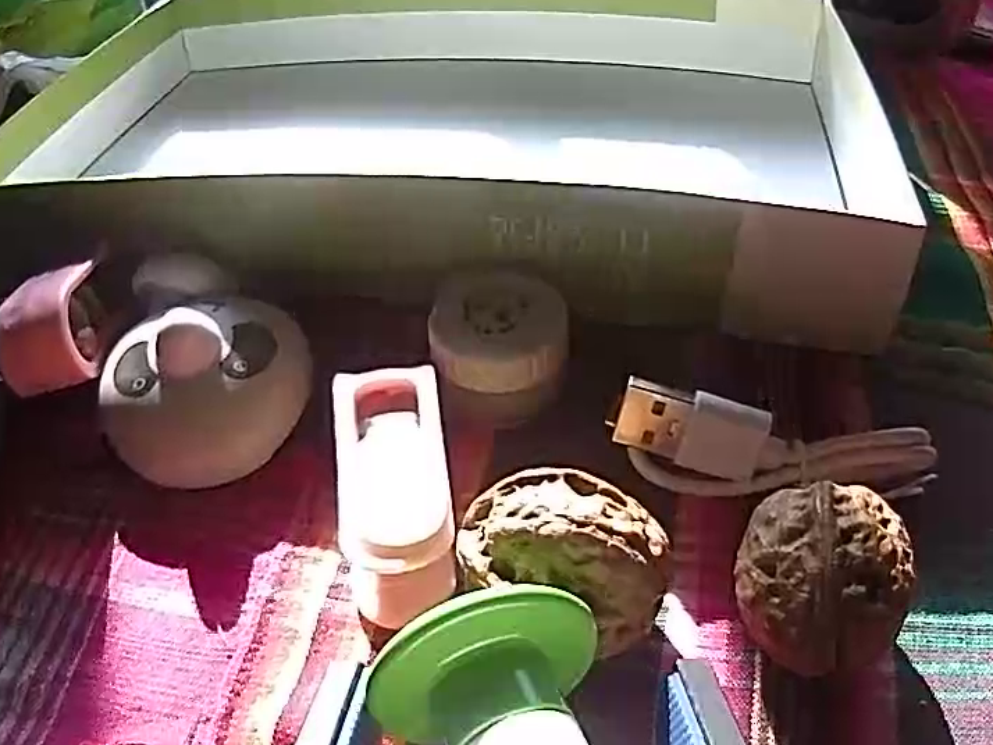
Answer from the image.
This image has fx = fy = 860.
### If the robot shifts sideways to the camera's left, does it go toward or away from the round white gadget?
toward

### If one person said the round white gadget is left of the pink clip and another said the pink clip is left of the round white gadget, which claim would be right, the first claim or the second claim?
the first claim

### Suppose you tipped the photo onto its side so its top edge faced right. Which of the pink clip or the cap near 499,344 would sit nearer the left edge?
the pink clip

